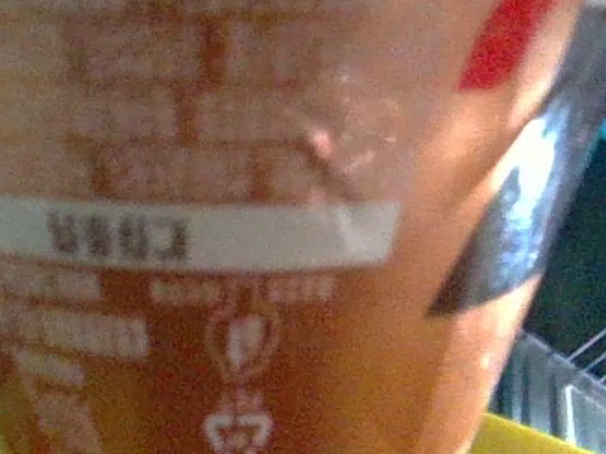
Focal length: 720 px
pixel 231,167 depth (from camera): 4.2cm
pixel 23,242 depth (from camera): 4.6cm
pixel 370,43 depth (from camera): 4.0cm
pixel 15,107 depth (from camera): 4.2cm
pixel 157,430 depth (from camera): 5.0cm
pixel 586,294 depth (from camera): 68.1cm
